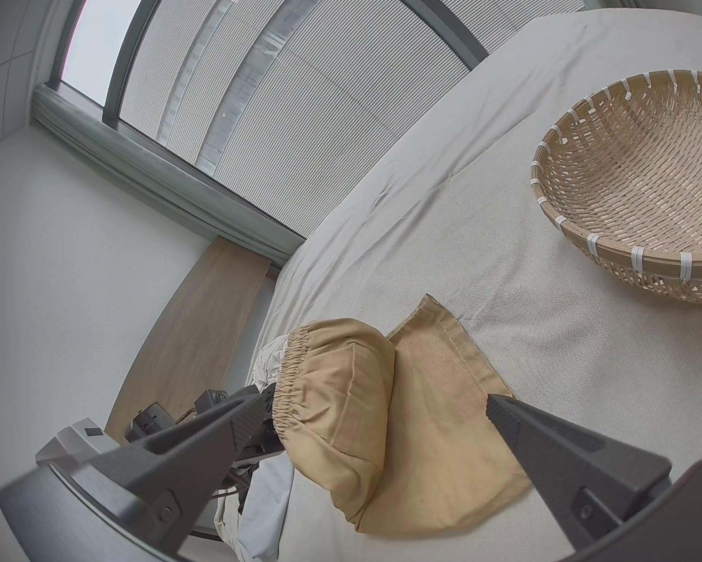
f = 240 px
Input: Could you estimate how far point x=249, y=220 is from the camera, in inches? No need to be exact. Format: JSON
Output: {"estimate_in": 52}
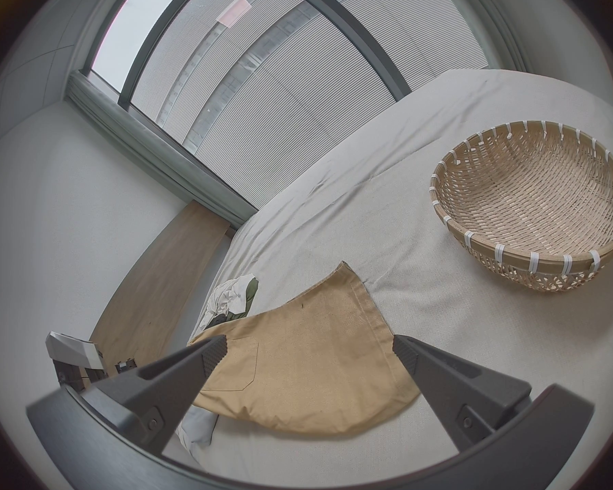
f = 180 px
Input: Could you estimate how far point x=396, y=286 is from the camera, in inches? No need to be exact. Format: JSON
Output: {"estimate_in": 9}
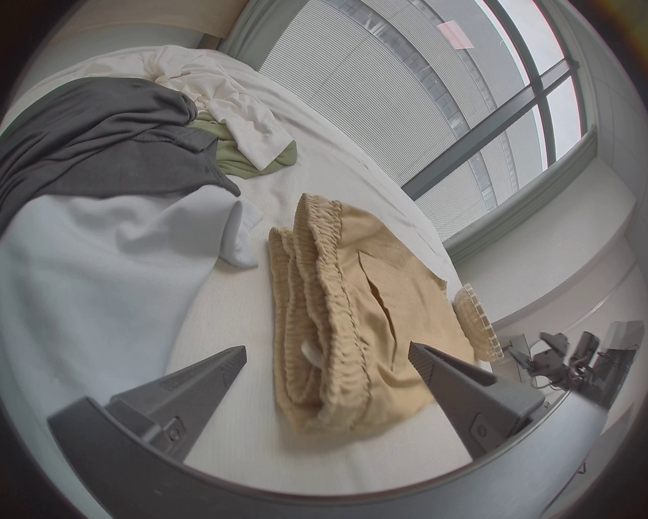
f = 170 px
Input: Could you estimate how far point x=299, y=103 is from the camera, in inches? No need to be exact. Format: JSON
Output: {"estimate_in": 24}
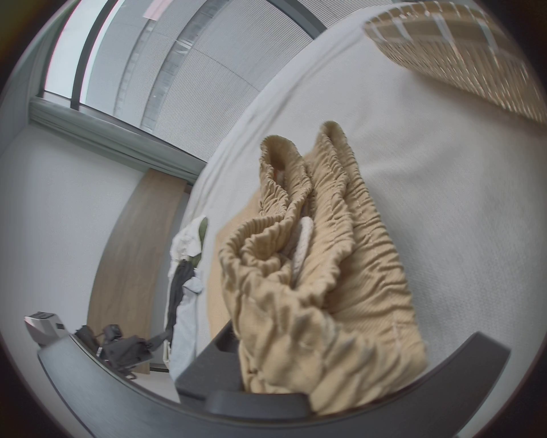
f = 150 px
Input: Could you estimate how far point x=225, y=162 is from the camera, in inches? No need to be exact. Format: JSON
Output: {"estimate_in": 21}
